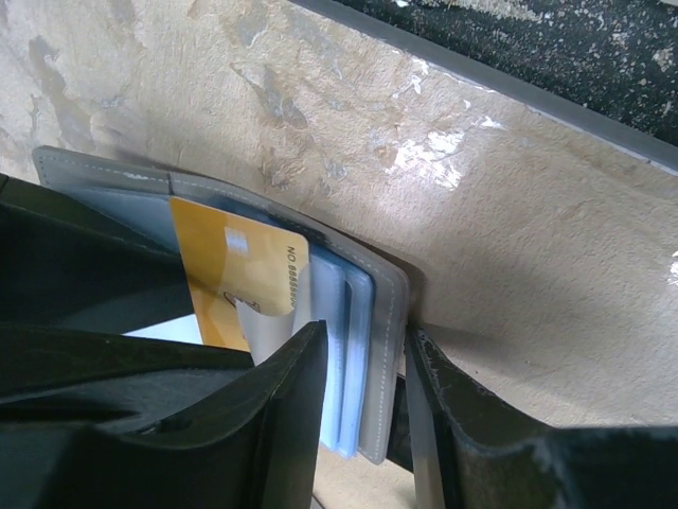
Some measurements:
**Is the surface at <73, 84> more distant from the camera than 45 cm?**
No

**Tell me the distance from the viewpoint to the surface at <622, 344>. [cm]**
Approx. 11 cm

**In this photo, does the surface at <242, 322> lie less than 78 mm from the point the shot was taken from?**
No

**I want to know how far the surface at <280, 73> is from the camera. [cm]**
Approx. 13 cm

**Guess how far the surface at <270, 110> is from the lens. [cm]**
Approx. 14 cm

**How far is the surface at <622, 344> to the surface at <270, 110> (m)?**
Approx. 0.12 m

